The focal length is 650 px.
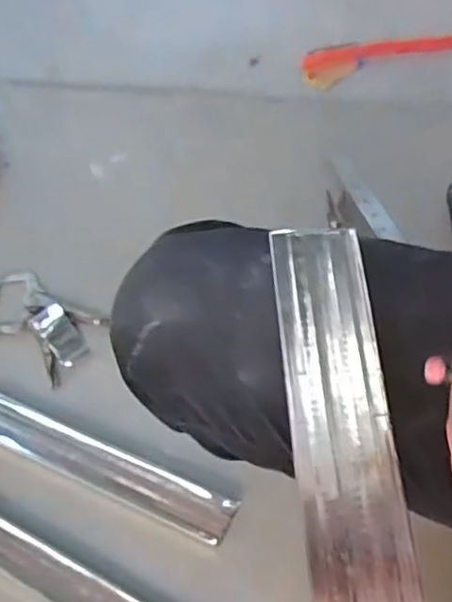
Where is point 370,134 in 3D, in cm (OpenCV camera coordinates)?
(20.2, -23.4, 89.8)

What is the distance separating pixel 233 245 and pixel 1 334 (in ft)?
1.54

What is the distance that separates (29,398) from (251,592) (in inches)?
12.49

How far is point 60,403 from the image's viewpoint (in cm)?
74.1

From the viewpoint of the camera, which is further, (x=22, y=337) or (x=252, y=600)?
(x=22, y=337)

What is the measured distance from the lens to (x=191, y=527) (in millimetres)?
656

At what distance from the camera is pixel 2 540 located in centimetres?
67.3

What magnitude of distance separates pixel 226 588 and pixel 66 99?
2.170 feet

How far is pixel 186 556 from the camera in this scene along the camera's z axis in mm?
648

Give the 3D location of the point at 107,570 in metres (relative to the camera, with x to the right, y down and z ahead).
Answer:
(-0.115, 0.263, 0.649)

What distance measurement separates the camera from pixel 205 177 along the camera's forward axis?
876 millimetres

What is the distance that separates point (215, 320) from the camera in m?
0.36

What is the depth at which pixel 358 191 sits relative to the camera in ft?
2.71

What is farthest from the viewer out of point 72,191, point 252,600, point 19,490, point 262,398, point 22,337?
point 72,191

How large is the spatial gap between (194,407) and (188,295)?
0.217 feet

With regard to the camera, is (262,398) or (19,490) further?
(19,490)

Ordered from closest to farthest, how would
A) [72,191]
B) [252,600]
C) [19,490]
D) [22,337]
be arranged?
[252,600] < [19,490] < [22,337] < [72,191]

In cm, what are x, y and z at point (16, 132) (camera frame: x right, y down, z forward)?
(-28.0, -22.7, 90.2)

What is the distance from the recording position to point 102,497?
67.5 centimetres

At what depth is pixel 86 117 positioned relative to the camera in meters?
0.90

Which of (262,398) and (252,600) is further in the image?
(252,600)

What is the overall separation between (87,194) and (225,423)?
56.6cm

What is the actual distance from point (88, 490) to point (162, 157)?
1.423 ft
